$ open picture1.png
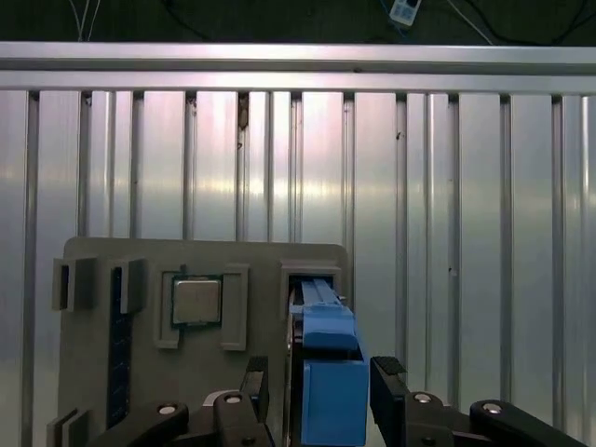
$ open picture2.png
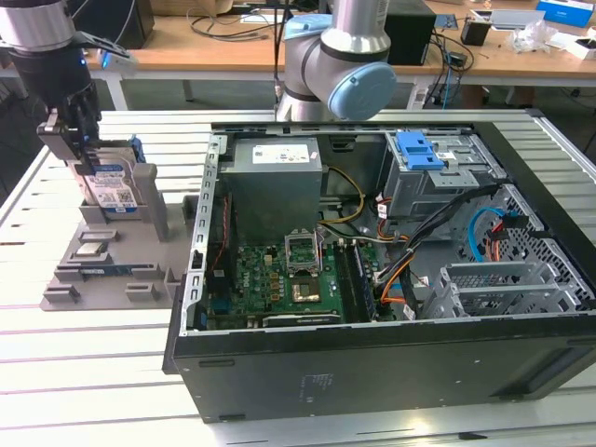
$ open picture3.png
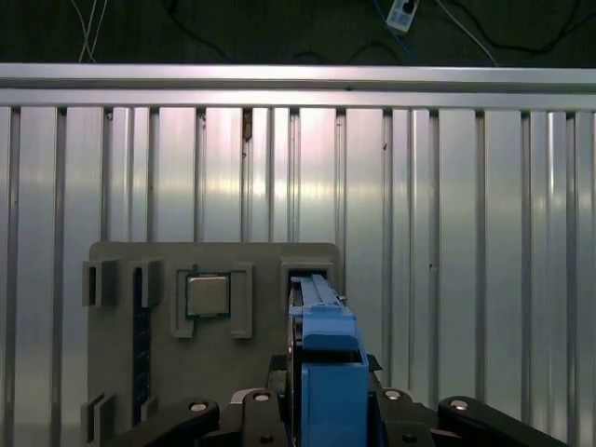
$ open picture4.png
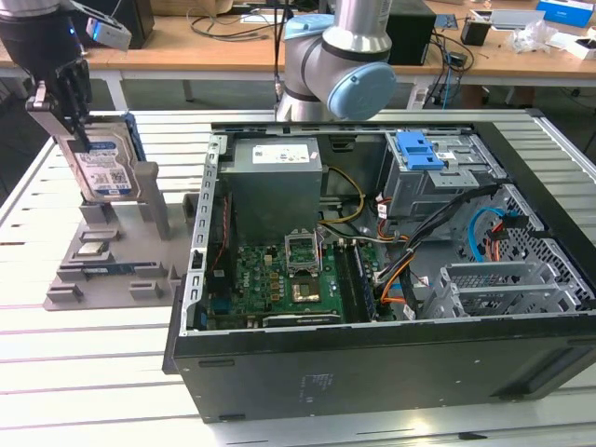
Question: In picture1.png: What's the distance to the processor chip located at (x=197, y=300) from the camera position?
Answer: 257 mm

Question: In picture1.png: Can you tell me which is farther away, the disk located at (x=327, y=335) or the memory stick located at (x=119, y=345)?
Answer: the memory stick

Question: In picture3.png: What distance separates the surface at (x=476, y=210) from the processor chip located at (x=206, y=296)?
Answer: 236 mm

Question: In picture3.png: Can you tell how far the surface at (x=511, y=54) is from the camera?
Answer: 1169 mm

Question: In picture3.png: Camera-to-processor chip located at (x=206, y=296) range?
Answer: 293 mm

